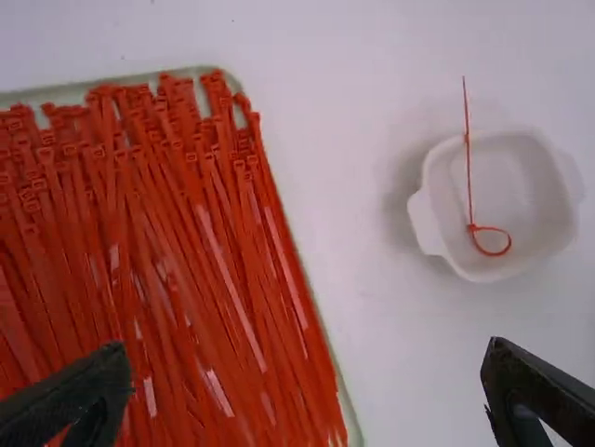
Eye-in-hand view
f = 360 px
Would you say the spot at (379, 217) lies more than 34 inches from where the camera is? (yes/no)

no

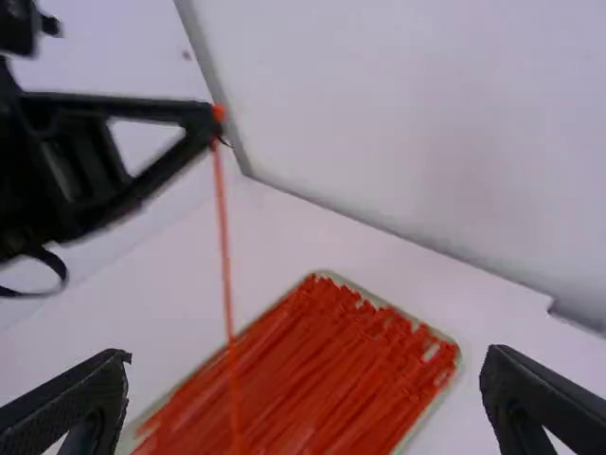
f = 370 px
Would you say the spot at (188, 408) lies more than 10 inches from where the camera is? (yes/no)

yes

